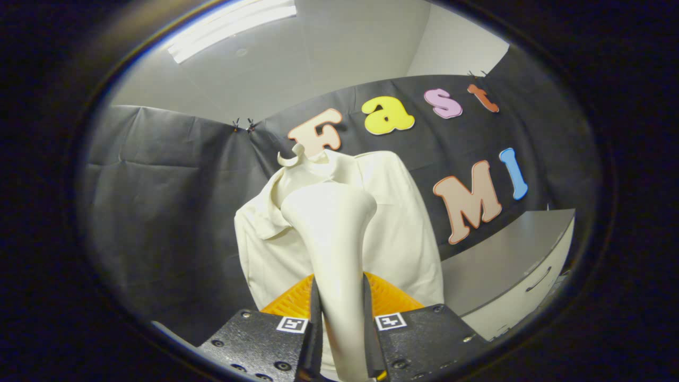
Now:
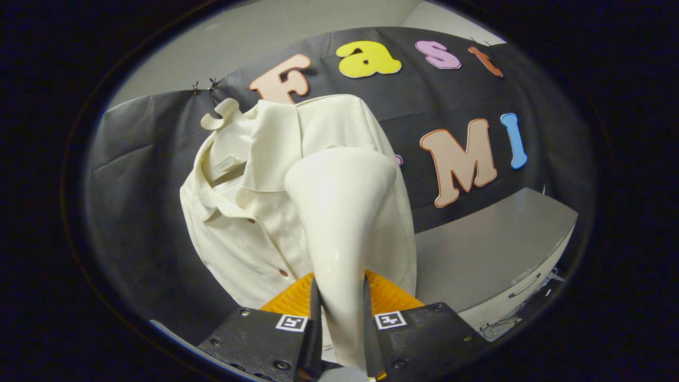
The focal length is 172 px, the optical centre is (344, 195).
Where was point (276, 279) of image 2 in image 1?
hidden
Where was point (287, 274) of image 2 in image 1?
hidden
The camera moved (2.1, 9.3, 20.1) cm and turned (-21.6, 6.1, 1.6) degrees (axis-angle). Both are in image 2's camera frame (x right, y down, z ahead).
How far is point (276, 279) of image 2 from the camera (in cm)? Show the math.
Same point in image 1: hidden, so can't triangulate
Depth: about 20.4 cm
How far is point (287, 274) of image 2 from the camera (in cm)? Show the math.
Same point in image 1: hidden, so can't triangulate
Depth: about 19.5 cm
